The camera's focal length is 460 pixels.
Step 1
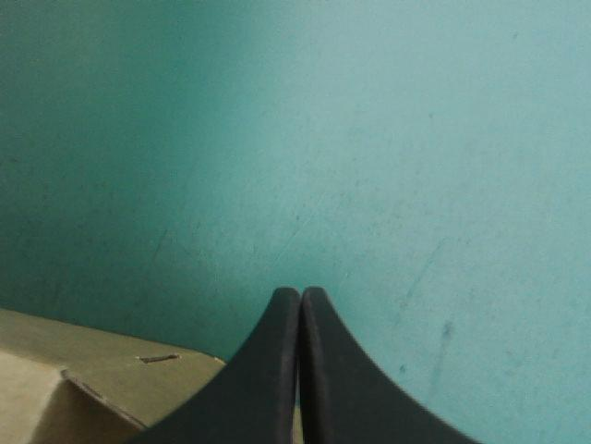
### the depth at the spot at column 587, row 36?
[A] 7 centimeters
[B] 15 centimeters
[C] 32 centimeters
C

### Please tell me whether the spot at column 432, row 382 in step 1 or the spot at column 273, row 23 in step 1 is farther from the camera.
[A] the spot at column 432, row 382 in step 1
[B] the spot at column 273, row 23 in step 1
B

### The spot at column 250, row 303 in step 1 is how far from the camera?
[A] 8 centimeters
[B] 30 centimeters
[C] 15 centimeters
B

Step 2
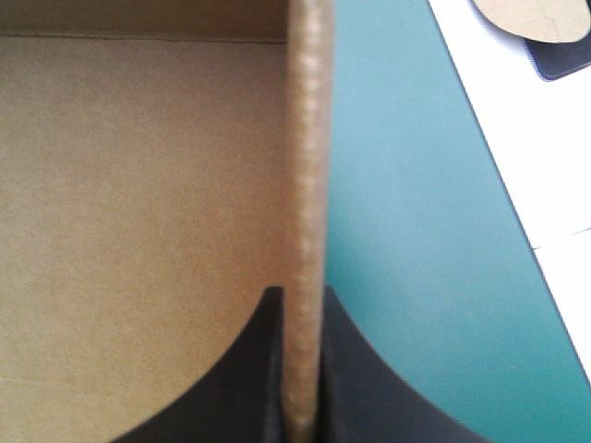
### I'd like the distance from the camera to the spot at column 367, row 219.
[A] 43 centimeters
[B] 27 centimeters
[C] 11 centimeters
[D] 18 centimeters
B

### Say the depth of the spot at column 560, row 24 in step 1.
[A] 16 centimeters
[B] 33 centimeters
B

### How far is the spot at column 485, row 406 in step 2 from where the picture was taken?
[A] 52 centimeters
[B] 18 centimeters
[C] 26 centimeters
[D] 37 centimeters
C

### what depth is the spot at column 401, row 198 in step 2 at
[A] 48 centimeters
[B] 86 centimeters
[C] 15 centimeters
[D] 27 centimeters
D

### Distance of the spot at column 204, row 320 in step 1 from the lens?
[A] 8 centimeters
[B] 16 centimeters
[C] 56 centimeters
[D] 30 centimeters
D

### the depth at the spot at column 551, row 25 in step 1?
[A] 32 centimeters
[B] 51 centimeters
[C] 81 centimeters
A

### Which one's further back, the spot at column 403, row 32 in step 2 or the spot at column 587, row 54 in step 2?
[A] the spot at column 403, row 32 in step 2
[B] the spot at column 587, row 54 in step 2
B

